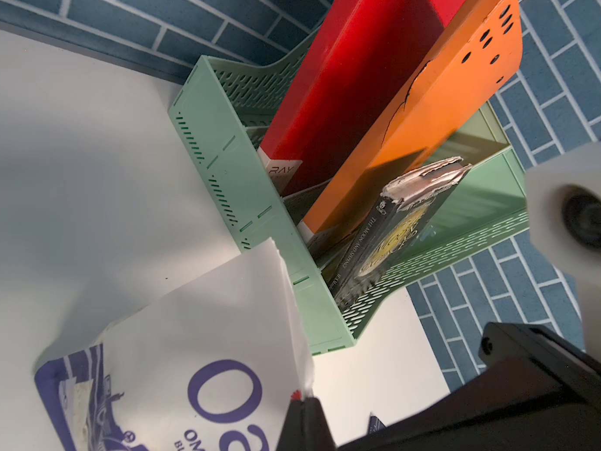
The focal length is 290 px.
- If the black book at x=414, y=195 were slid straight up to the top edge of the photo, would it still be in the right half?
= yes
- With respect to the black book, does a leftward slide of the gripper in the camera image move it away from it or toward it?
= away from it
